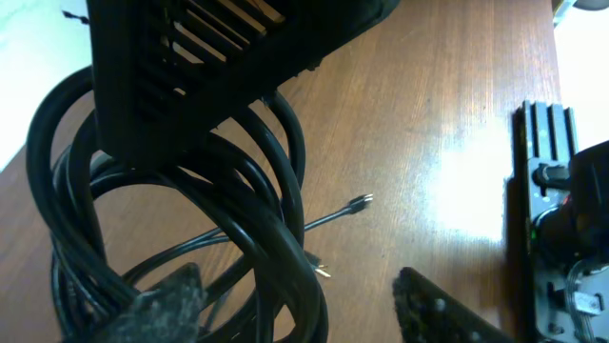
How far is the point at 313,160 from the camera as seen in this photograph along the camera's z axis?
0.435 metres

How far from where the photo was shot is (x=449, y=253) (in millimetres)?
356

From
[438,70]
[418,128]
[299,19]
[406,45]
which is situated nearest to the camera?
[299,19]

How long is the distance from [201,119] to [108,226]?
0.424 m

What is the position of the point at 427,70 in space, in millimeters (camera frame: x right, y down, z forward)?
(197, -164, 494)

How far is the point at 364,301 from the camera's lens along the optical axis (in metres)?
0.340

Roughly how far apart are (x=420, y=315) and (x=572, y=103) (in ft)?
1.691

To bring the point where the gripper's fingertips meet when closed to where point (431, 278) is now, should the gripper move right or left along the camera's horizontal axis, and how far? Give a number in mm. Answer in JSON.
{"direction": "right", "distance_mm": 143}

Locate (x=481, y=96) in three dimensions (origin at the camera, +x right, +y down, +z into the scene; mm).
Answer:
(263, -112, 459)

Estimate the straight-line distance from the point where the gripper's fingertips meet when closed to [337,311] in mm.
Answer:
273

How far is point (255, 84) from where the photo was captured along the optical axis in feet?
0.243

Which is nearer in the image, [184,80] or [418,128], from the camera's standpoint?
[184,80]

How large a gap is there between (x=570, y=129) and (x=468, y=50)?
0.196 metres

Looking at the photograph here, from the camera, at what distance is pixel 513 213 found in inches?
14.61

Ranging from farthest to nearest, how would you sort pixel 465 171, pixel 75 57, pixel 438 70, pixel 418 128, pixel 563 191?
pixel 75 57
pixel 438 70
pixel 418 128
pixel 465 171
pixel 563 191

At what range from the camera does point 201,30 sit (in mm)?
69

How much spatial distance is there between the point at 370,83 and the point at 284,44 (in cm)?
45.4

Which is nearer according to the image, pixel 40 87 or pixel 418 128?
pixel 418 128

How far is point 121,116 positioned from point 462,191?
399mm

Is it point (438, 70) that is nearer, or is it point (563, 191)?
point (563, 191)

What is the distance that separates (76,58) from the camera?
0.566m

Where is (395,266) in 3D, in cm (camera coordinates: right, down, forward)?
(10.4, 10.8, 35.5)

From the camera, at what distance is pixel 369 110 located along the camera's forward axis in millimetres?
467

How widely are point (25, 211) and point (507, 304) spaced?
2.093 feet

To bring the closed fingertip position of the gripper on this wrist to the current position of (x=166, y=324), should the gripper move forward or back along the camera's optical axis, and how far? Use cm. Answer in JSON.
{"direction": "back", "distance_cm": 2.4}

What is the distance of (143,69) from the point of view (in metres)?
0.074

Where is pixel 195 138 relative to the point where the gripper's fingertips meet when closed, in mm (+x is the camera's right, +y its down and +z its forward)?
(-29, -43, -10)
